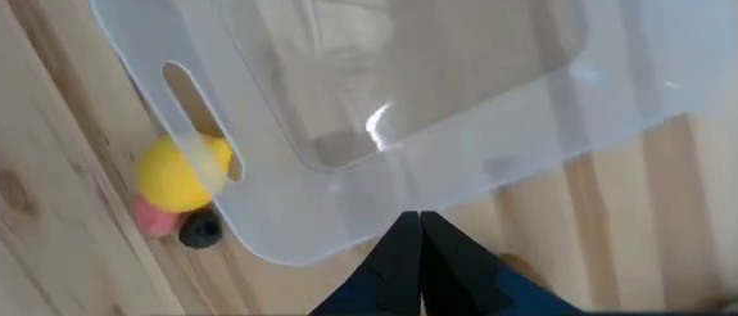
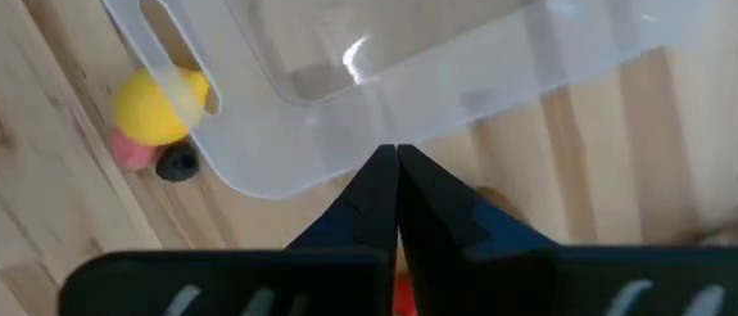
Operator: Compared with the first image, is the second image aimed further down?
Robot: Yes.
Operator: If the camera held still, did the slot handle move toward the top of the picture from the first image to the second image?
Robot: Yes.
